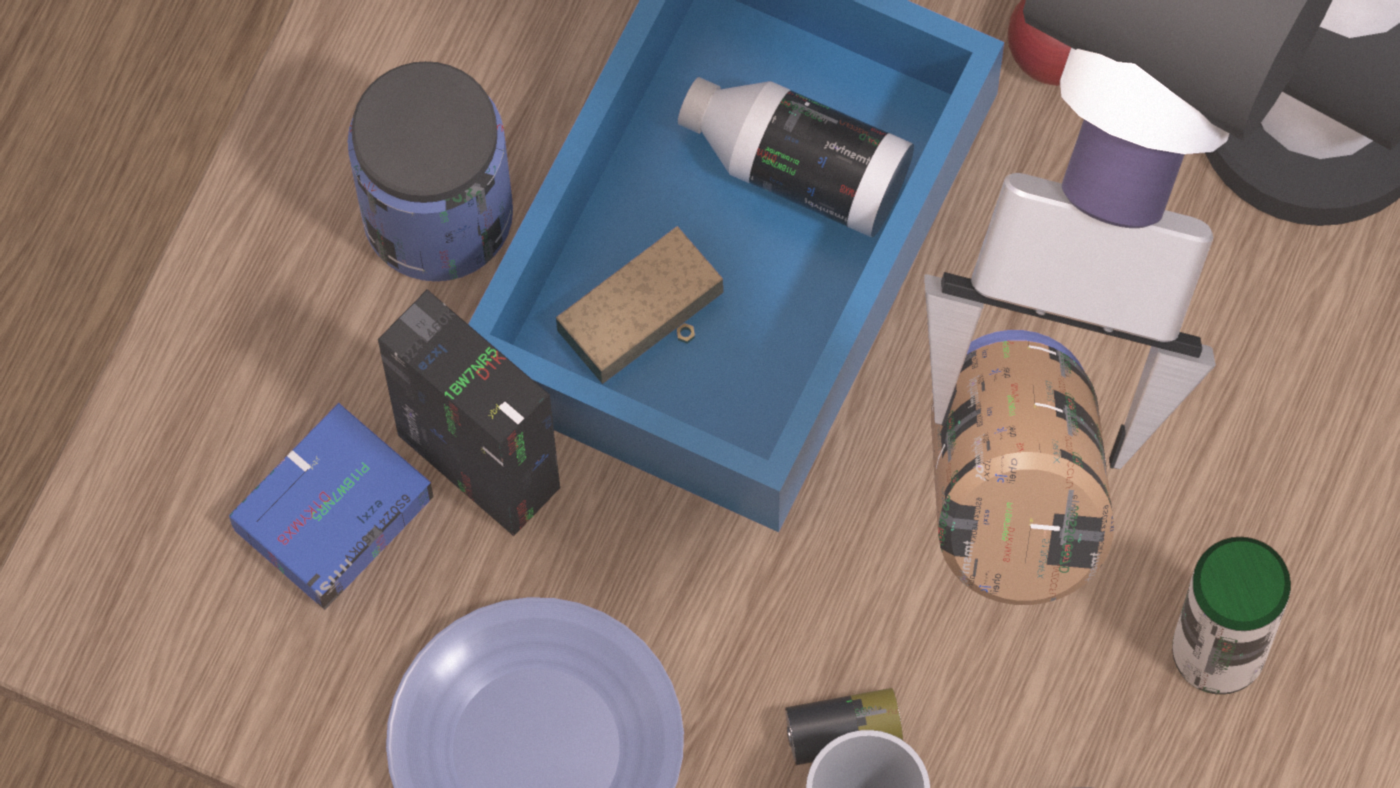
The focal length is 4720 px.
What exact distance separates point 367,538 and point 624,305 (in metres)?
0.201

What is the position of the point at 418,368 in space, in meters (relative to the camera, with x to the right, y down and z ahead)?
(-0.152, -0.014, 2.545)

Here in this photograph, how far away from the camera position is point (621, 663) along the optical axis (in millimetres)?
2644

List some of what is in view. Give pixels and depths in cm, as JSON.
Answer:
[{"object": "battery", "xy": [839, 721], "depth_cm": 261.2}, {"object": "jar", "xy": [431, 171], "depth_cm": 261.6}]

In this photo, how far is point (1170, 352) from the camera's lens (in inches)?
89.68

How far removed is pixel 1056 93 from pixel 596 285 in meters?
0.295

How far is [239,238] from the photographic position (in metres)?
2.746

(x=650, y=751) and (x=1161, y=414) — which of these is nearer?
(x=1161, y=414)

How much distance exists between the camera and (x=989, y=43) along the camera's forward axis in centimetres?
270.2

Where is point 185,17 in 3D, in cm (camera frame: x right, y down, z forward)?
(-39.7, -29.0, 363.8)

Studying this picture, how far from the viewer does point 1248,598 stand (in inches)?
99.56

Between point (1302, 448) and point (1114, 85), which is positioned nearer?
point (1114, 85)

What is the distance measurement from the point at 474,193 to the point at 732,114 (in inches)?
6.74

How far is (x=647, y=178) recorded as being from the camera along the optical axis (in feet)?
9.033

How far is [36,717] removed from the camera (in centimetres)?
345.3

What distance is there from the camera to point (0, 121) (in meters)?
3.610

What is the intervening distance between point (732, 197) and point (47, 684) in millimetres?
485
